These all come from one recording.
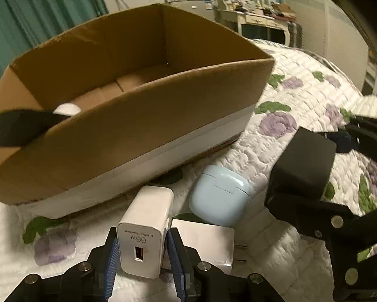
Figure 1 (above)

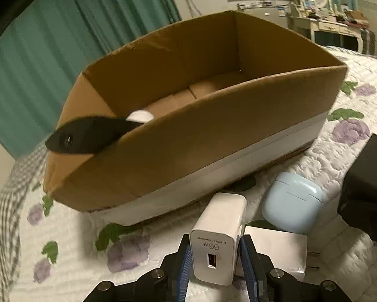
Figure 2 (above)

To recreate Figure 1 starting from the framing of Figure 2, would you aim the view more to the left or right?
Right.

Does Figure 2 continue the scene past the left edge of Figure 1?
Yes.

